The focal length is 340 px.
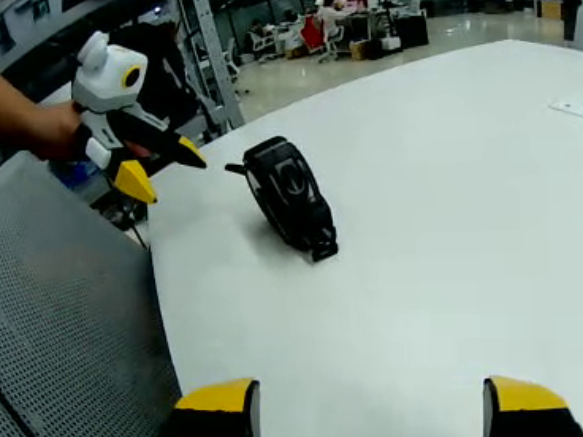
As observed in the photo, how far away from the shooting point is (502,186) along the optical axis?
272mm

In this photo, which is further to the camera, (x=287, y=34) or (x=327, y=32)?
(x=287, y=34)

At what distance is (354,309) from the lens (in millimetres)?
225

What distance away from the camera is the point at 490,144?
0.337 metres

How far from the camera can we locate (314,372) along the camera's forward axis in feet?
0.641

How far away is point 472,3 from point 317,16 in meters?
3.106

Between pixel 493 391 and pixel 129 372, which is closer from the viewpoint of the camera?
pixel 493 391

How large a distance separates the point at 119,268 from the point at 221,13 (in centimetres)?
651.9

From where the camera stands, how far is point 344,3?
4492 mm

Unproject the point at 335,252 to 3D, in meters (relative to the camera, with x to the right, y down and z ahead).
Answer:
(0.036, 0.028, 0.273)

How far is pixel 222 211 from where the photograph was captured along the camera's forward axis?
400mm

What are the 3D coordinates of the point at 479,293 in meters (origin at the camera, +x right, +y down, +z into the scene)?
(0.124, 0.052, 0.195)

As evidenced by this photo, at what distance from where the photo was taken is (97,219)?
336mm

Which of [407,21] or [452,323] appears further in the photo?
[407,21]

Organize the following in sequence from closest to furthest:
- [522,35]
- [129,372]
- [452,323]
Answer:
[452,323], [129,372], [522,35]

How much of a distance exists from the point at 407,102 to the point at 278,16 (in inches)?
242.08

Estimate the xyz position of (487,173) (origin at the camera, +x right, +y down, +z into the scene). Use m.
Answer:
(0.196, -0.048, 0.296)

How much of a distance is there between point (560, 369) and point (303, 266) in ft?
0.679

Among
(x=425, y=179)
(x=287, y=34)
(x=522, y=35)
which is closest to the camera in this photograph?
(x=425, y=179)

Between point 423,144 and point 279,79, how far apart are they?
4.471 m

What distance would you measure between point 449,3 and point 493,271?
6708mm

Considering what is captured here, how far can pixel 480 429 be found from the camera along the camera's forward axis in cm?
12.8

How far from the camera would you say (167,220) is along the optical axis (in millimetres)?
433
